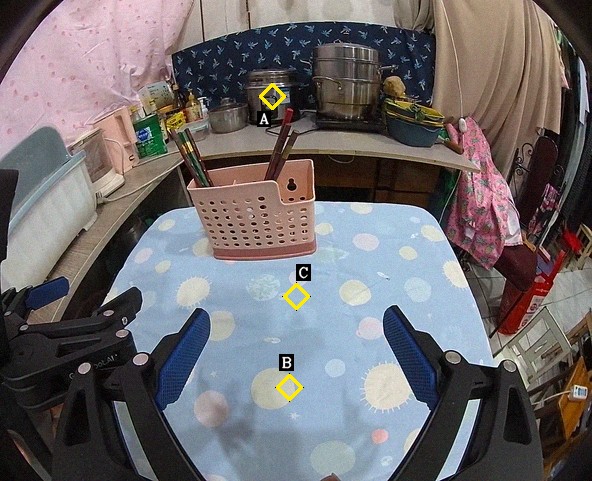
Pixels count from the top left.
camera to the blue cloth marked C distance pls 0.331 m.
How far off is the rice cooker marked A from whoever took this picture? 0.802 m.
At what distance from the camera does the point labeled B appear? 0.235 m.
